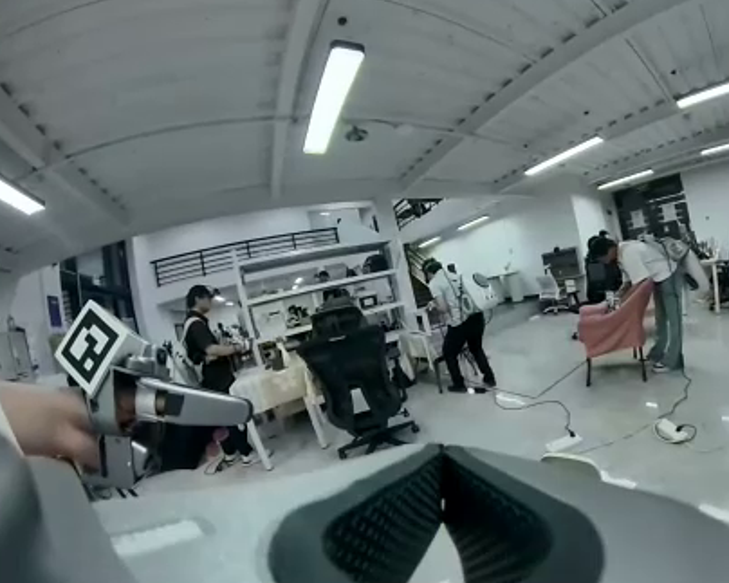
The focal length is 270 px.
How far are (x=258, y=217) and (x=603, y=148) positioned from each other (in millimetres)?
9133

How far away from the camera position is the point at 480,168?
4.166m

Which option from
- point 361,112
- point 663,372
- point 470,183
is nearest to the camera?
point 663,372

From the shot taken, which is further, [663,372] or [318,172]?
[318,172]

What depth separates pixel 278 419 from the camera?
315.5 cm

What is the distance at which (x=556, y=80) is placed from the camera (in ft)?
6.528

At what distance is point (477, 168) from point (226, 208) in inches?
151.94

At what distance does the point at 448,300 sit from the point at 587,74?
9.293 feet

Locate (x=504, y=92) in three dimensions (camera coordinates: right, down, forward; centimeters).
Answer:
(124.5, -201.3, 215.6)

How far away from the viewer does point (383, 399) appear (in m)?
1.741

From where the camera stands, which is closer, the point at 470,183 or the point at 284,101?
the point at 284,101

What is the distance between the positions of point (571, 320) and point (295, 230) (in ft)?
27.248

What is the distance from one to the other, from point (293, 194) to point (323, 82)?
232.5cm

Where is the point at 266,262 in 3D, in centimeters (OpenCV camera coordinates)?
(-114.9, -33.7, 325.6)

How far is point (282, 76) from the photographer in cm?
169.4

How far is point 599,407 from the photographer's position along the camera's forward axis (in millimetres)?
1410

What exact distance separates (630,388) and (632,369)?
428 mm

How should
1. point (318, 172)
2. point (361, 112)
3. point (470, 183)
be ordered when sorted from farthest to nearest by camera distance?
1. point (470, 183)
2. point (318, 172)
3. point (361, 112)

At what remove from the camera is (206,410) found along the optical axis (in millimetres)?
223

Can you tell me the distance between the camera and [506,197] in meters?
4.954

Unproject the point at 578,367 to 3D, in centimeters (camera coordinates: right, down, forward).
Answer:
(214.7, 77.2, 215.8)

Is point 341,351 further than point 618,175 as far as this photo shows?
No

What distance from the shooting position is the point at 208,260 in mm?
8390
